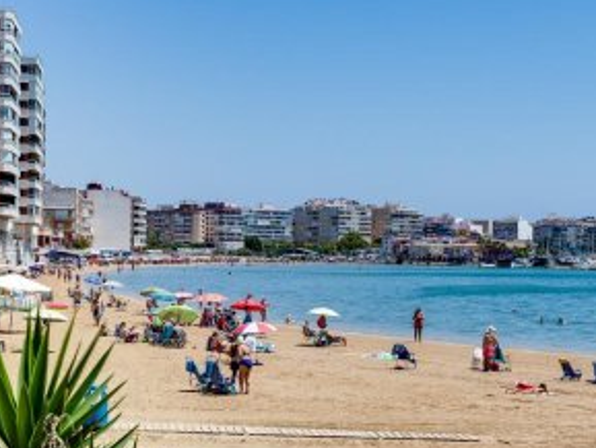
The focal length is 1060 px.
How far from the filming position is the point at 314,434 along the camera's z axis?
20110 millimetres

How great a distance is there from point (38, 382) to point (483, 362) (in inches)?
1254

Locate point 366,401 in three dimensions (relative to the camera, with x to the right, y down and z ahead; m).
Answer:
(1.65, 4.32, 25.99)

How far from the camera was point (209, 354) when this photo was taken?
37159 mm

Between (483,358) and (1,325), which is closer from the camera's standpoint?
(483,358)

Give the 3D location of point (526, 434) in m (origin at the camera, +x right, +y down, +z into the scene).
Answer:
(4.55, 4.18, 21.29)

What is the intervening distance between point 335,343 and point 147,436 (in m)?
27.4

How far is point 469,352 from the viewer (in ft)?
149

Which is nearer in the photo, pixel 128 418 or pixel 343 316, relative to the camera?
pixel 128 418

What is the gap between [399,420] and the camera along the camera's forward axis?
74.4ft

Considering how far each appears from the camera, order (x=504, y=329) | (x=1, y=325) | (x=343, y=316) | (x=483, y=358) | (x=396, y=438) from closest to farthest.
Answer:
(x=396, y=438) → (x=483, y=358) → (x=1, y=325) → (x=504, y=329) → (x=343, y=316)

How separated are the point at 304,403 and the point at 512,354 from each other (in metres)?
21.5

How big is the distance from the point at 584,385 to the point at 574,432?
1079 cm

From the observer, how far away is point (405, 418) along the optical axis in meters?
23.1

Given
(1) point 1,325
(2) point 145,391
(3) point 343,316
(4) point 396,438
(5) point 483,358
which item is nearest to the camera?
(4) point 396,438

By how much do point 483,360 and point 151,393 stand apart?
13821 millimetres

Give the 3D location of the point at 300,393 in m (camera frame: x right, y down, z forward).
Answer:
(0.05, 4.34, 27.29)

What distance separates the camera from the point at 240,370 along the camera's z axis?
26.1 m

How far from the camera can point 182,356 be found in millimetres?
36856

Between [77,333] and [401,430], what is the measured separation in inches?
1028

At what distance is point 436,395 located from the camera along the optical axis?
2790cm

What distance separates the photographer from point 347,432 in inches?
810

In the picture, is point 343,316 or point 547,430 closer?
point 547,430
